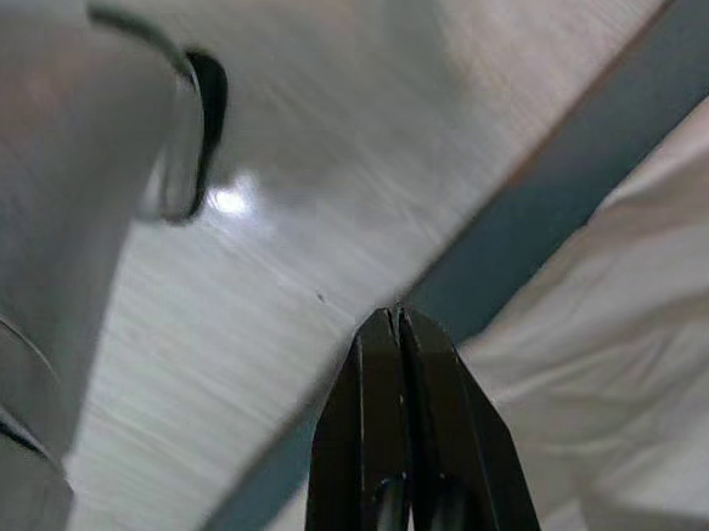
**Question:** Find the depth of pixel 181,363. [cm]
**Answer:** about 65.7 centimeters

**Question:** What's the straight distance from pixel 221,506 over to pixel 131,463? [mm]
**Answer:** about 144 millimeters

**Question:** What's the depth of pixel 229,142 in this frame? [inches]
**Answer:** about 22.8 inches

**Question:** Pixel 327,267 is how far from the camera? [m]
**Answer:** about 0.627 meters

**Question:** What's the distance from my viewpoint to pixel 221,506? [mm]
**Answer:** about 724 millimeters

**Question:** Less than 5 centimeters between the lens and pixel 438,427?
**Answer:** no

